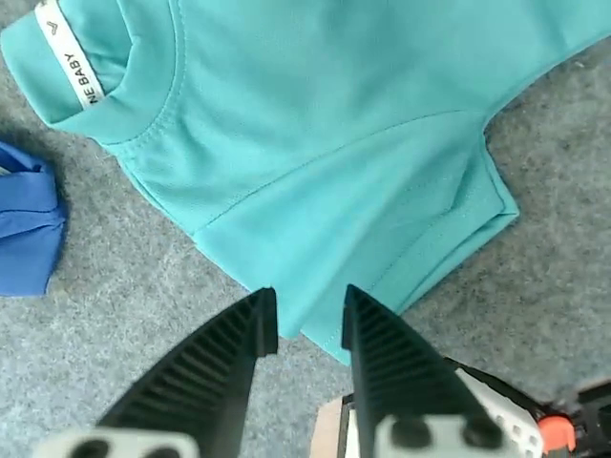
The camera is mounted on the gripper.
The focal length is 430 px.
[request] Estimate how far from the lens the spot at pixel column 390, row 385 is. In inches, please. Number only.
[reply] 3.6
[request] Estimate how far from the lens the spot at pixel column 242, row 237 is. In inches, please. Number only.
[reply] 8.0
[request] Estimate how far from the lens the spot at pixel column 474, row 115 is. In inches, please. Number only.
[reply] 7.5
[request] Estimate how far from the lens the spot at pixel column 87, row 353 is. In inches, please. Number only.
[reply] 9.3
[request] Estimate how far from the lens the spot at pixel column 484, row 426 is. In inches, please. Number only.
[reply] 3.0
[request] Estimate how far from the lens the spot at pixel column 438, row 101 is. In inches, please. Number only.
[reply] 7.4
